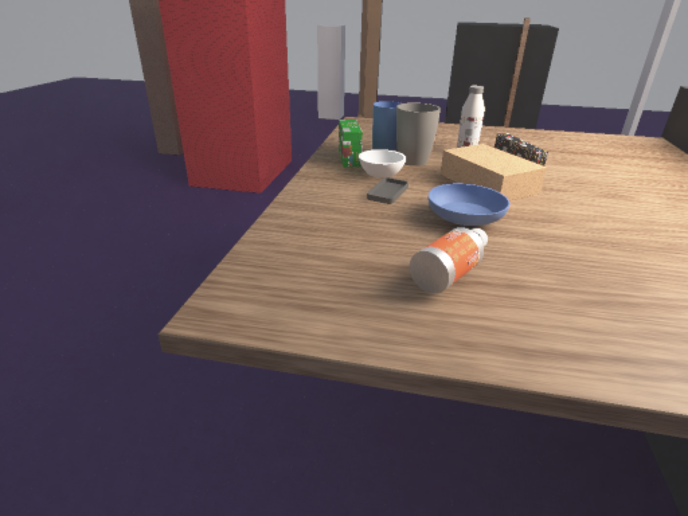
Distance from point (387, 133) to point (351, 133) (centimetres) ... 11.4
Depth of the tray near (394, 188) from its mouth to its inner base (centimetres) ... 0.9
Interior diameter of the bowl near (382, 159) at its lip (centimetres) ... 9.0
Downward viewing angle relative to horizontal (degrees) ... 31
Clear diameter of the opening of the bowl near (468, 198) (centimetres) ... 13.0
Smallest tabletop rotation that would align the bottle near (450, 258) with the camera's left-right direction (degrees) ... 48
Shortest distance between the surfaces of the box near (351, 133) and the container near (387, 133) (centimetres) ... 3.8
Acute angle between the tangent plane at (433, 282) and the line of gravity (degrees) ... 0
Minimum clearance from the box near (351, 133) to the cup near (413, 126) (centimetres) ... 8.1
